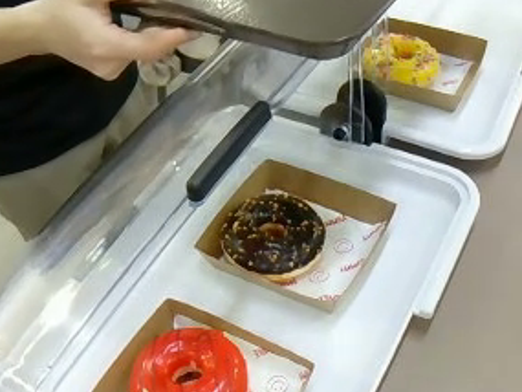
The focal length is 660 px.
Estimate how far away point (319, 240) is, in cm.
58.8
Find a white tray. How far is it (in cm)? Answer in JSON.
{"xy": [504, 6], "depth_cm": 88.8}
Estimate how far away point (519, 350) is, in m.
0.551
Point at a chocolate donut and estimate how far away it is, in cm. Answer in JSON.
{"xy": [271, 235], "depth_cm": 58.9}
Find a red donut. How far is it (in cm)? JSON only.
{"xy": [187, 389], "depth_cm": 48.5}
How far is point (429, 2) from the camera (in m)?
0.887
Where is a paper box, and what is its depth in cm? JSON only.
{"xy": [358, 217], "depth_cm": 62.7}
